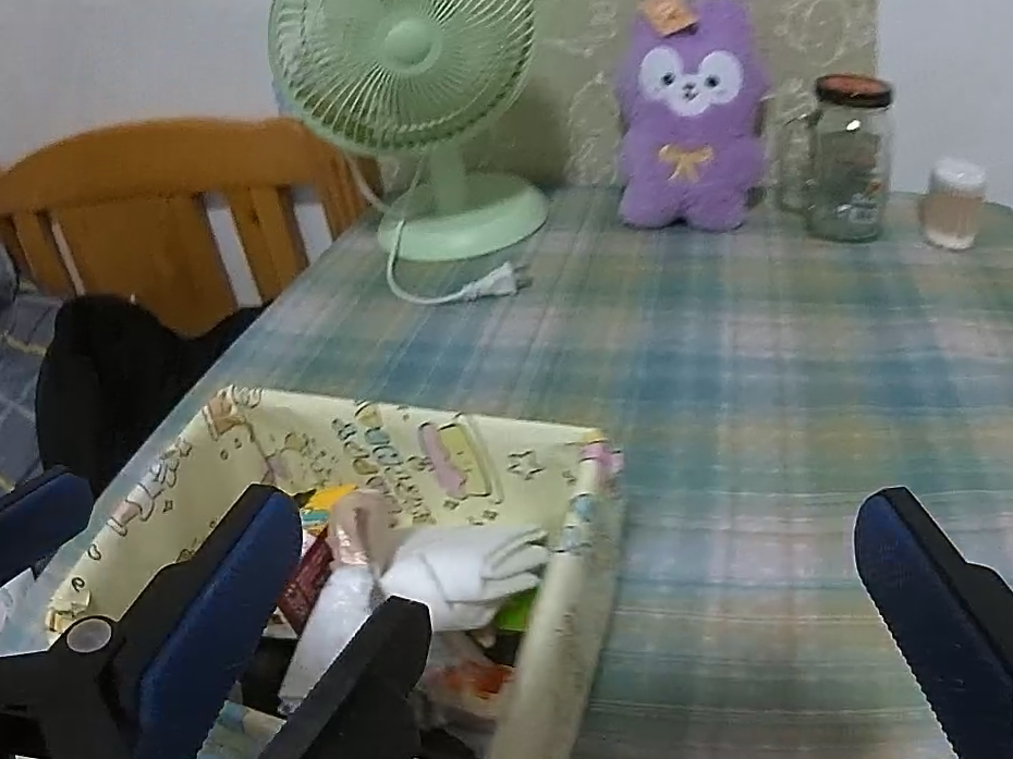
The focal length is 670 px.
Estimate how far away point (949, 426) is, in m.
0.370
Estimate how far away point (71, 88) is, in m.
0.794
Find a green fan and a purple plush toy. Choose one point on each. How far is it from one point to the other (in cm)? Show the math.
Green fan: pixel (403, 12), depth: about 45.7 cm
Purple plush toy: pixel (693, 85), depth: about 57.4 cm
Gap across the image: about 23.4 cm
Depth gap = 57.4 - 45.7 = 11.7 cm
Distance = sqrt(gap across the image^2 + depth gap^2) = sqrt(23.4^2 + 11.7^2) = 26.2 cm
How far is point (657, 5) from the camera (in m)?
0.590
